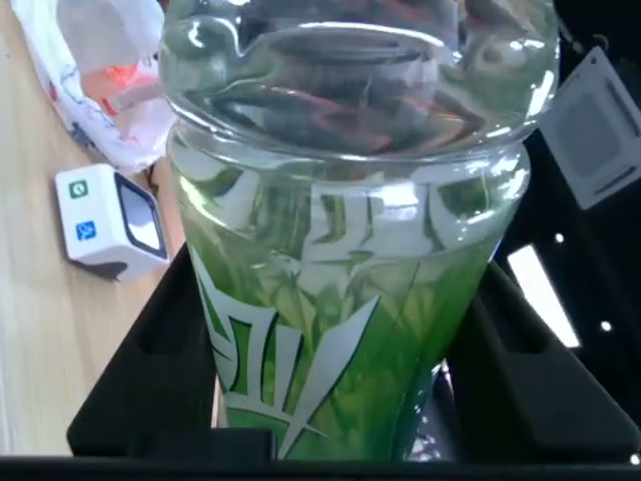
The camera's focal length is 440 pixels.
<question>distance the surface at (140, 150) and the surface at (130, 95)
[A] 0.160 m
[B] 0.079 m</question>
<answer>B</answer>
<question>distance the surface at (130, 271) and the surface at (30, 52)
[A] 0.124 m
[B] 1.197 m
[C] 0.264 m
[D] 0.562 m</question>
<answer>C</answer>
<question>distance the surface at (96, 223) and the surface at (510, 340)
[A] 0.405 m
[B] 0.728 m</question>
<answer>A</answer>
<question>camera to the surface at (130, 95) distance pls
[A] 0.306 m
[B] 0.608 m</question>
<answer>B</answer>
<question>What depth would a depth sensor at the camera report for the surface at (130, 271)?
[A] 0.705 m
[B] 0.320 m
[C] 0.216 m
[D] 0.475 m</question>
<answer>D</answer>
